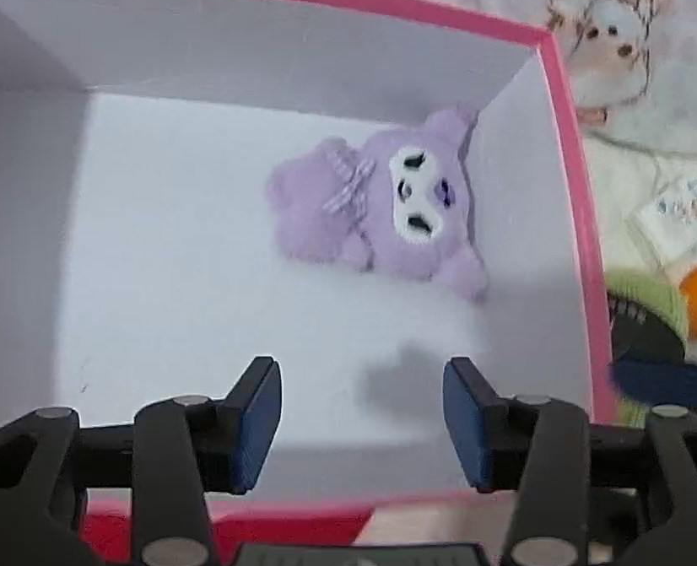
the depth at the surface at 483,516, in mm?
Approximately 298 millimeters.

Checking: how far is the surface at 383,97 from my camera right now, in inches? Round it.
Approximately 12 inches.

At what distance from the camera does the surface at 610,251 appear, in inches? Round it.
Approximately 15 inches.

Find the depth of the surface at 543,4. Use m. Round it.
Approximately 0.30 meters.

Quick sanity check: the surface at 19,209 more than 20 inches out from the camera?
No.

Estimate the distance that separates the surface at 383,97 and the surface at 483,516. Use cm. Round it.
Approximately 22 centimeters.

